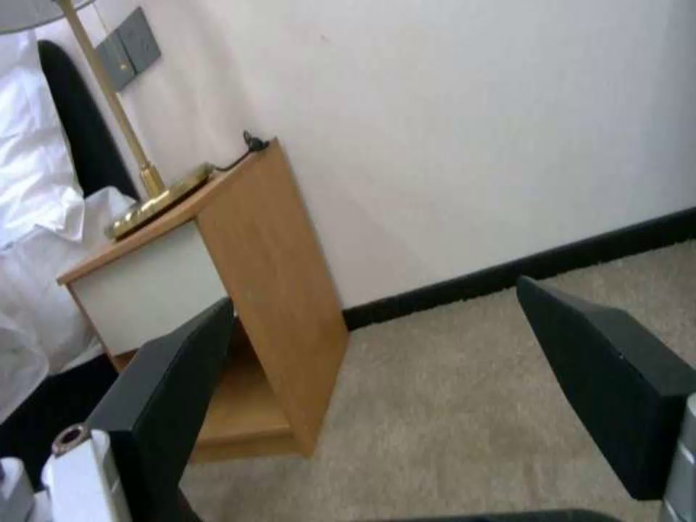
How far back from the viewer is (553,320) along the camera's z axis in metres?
0.11

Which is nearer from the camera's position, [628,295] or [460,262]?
[628,295]

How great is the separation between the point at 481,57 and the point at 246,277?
54.7 cm

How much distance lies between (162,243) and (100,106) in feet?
1.92

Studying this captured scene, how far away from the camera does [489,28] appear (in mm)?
661

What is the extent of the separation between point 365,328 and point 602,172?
594mm

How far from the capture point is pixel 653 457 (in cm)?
7.6

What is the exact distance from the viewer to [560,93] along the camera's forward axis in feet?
2.19

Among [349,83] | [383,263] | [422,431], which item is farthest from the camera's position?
[383,263]

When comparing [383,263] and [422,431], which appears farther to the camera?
[383,263]

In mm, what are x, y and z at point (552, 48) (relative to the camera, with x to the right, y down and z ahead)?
(371, -286, 644)

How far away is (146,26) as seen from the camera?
0.86 meters

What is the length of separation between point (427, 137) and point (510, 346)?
1.197 ft

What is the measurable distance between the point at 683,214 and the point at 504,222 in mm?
319

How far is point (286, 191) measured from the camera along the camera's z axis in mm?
835

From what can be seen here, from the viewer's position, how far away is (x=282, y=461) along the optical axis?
2.482 feet

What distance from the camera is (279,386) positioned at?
688 millimetres

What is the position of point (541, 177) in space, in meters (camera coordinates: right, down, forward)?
(0.398, -0.125, 0.731)

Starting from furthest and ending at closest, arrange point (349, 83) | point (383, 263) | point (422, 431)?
point (383, 263), point (349, 83), point (422, 431)

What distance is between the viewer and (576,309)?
0.318 ft

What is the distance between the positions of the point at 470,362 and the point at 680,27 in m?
0.55

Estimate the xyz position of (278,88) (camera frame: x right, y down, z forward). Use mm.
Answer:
(-160, -292, 819)

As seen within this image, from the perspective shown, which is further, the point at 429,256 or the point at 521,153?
the point at 429,256
